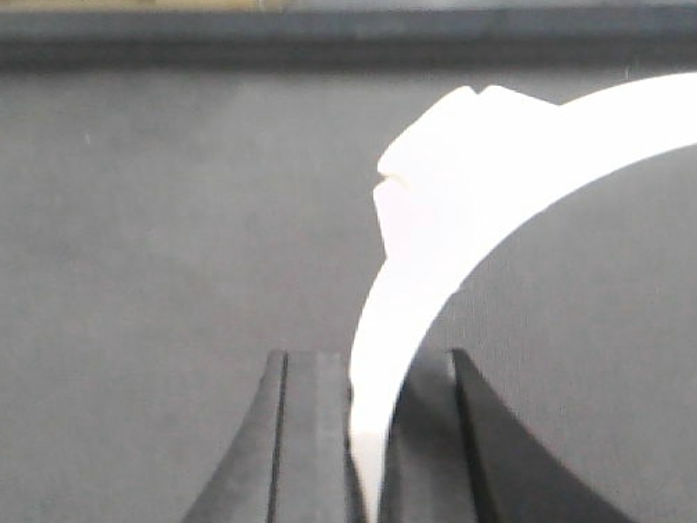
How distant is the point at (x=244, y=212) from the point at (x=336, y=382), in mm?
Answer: 527
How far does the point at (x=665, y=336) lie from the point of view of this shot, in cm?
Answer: 46.5
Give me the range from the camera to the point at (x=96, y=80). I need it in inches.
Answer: 33.3
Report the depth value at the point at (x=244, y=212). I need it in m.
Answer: 0.616
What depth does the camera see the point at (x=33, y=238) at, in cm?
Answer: 60.7
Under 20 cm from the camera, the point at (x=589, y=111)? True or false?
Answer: True
